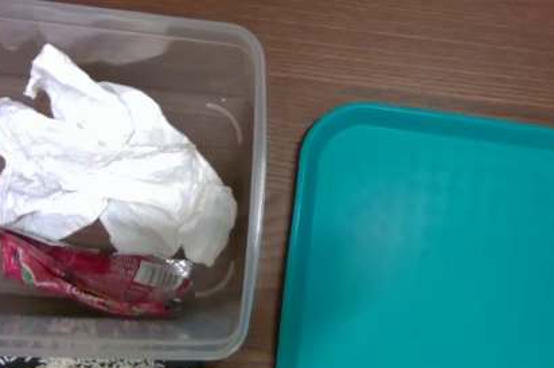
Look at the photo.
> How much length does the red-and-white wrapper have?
12.5 cm
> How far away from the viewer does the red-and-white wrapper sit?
30.7 cm
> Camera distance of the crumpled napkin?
29.3 cm
